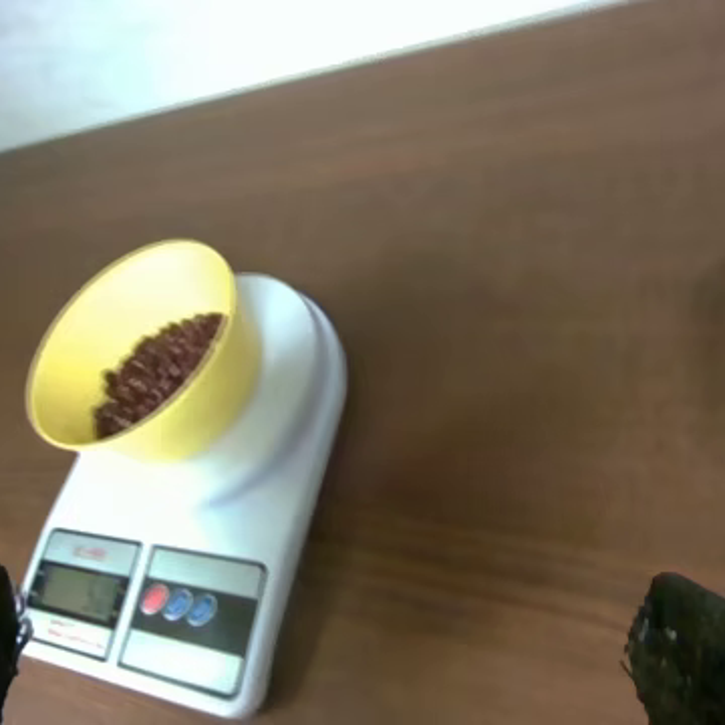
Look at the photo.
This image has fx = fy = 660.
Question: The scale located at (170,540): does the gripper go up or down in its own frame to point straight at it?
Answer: Go down.

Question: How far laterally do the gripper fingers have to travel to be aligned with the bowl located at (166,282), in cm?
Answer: Something like 9.3 cm left.

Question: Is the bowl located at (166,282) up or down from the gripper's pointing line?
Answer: You'd move down.

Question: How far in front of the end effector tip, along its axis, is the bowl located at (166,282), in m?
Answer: 0.269 m.

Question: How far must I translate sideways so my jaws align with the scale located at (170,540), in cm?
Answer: 8.0 cm left or so.

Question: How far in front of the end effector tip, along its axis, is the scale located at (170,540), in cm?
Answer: Roughly 17.8 cm.

